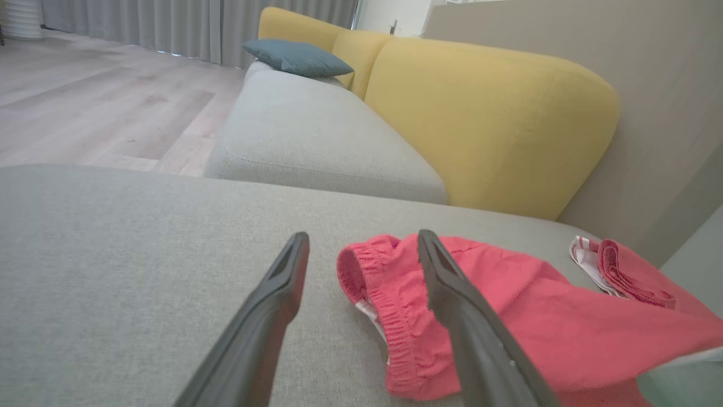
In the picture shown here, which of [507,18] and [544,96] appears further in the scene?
[507,18]

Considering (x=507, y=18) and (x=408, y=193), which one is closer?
(x=408, y=193)

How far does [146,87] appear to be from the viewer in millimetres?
1737

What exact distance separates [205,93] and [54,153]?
4.070 feet

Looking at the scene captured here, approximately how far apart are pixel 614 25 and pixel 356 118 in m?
0.744

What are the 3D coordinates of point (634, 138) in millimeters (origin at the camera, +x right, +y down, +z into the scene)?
(659, -186, 637)

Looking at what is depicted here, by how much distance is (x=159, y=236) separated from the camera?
24.7 cm

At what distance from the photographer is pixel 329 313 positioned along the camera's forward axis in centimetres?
22.2

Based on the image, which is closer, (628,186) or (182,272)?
(182,272)

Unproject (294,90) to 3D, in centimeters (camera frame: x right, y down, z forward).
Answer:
(-24.8, -46.3, 101.2)

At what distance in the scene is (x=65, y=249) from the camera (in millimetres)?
211

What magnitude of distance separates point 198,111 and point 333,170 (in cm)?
145.7

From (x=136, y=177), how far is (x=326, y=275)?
275 millimetres

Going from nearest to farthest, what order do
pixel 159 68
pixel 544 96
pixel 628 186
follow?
pixel 544 96
pixel 628 186
pixel 159 68

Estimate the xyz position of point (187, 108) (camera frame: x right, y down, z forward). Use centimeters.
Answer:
(-103.4, -64.1, 161.7)

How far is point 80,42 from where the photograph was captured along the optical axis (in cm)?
236.1

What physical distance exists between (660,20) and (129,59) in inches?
128.72

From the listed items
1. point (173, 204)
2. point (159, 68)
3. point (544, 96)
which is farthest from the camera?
point (159, 68)

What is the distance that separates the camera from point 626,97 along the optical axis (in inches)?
25.93

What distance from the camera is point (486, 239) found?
15.76 inches

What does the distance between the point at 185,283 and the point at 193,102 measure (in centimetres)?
194.5

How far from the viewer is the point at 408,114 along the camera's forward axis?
40.90 inches

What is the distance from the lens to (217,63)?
10.000ft
